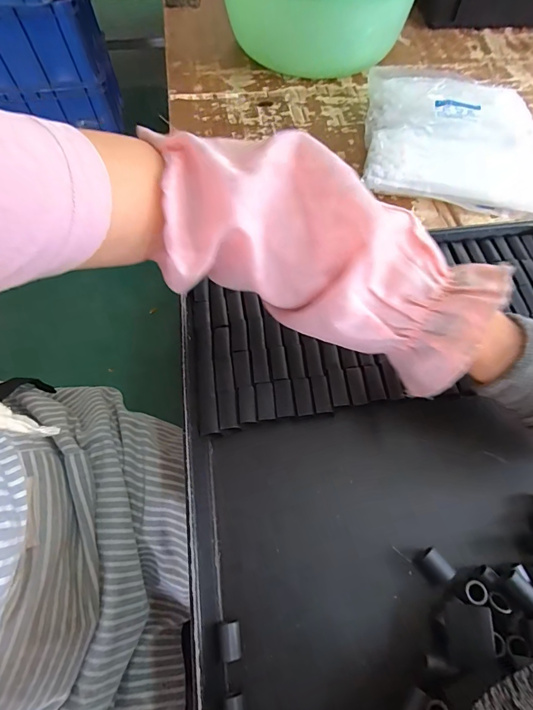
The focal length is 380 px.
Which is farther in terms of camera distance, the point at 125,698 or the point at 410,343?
the point at 125,698

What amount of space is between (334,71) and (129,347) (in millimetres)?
992

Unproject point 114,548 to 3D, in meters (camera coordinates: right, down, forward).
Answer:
(-0.137, 0.177, 0.350)

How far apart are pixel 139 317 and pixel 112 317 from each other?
87 millimetres

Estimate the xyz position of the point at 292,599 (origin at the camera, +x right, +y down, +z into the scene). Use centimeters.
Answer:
(1.7, 16.2, 24.8)

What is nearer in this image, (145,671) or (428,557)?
(428,557)

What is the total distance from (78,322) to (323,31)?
1072 mm

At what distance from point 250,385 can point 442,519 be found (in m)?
0.17

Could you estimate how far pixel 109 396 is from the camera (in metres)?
0.46

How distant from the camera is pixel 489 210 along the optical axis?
430mm

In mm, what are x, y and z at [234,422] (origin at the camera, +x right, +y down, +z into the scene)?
(-24, 53, 298)

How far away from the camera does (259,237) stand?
219 mm

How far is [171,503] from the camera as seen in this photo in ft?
1.23

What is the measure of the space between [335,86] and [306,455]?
0.55 m

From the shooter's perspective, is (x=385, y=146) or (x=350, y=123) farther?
(x=350, y=123)

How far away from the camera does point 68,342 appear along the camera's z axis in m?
1.27

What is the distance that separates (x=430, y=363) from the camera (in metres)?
0.24

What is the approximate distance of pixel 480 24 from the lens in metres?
0.66

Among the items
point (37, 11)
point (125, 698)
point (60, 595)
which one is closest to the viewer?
point (60, 595)

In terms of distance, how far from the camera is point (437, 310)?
230 mm

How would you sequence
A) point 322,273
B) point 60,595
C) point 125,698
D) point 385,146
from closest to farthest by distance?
1. point 322,273
2. point 60,595
3. point 125,698
4. point 385,146

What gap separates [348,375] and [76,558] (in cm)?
28.9

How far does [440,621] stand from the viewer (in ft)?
0.75
